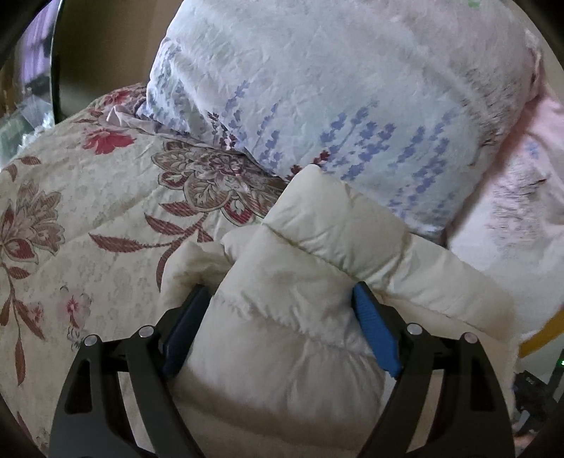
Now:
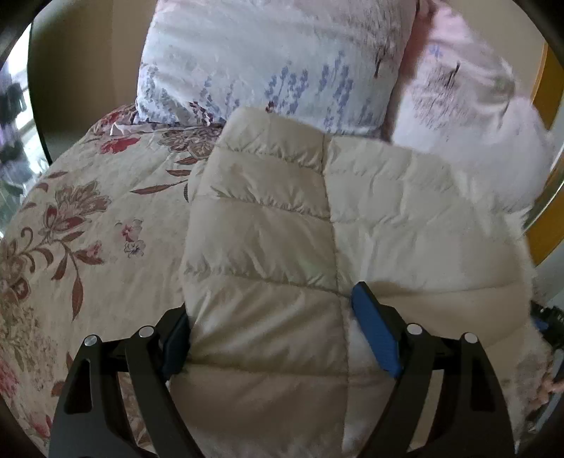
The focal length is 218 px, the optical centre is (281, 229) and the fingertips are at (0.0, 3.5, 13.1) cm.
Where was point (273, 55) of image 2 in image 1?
[354, 83]
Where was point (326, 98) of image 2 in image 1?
[404, 174]
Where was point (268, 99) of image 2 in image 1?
[322, 147]
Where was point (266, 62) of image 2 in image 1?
[339, 90]
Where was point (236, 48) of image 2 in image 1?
[300, 51]
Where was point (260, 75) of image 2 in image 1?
[324, 107]
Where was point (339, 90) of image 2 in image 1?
[424, 170]
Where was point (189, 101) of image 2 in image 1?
[208, 110]
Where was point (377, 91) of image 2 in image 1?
[465, 184]
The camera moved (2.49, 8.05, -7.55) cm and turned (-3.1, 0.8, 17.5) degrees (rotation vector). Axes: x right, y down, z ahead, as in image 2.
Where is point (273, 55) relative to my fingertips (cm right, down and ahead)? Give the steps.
In image 1: (354, 83)
Lens distortion: too large to triangulate
Estimated depth ≈ 19.8 cm
Right of the camera ≈ -0.9 cm
Down from the camera ≈ -20.7 cm
From the fingertips = (right, down, depth) − fingertips = (-0.9, -20.7, 19.8) − (0.0, 3.5, 13.1) = (-0.9, -24.2, 6.7) cm
Is that point where the fingertips would close? no
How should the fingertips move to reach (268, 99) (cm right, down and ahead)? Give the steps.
In image 1: (322, 147)
Lens distortion: too large to triangulate
Estimated depth ≈ 23.6 cm
Right of the camera ≈ -1.7 cm
Down from the camera ≈ -16.2 cm
From the fingertips = (right, down, depth) − fingertips = (-1.7, -16.2, 23.6) − (0.0, 3.5, 13.1) = (-1.7, -19.7, 10.5) cm
Is that point where the fingertips would close? no
